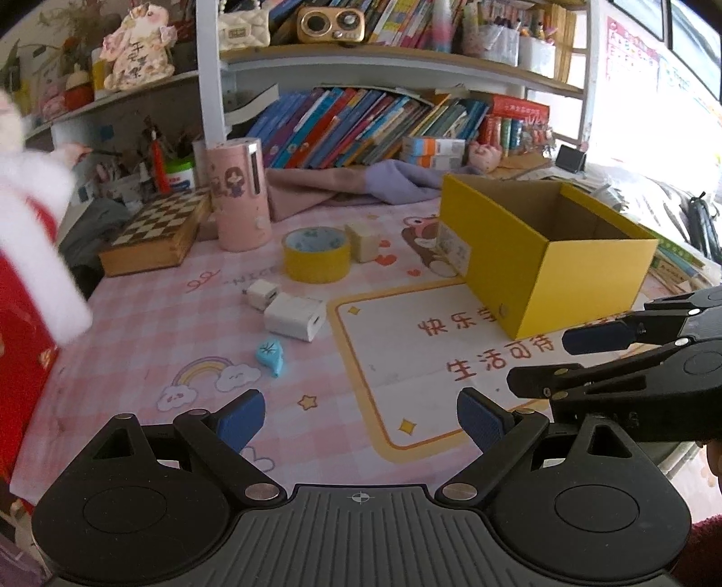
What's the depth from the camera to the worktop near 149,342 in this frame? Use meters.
0.324 m
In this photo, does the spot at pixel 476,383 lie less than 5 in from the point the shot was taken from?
no
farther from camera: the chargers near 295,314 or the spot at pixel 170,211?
the spot at pixel 170,211
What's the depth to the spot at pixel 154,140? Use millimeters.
522 mm
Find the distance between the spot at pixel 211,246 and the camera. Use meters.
0.504 m
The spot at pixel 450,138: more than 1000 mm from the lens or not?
no
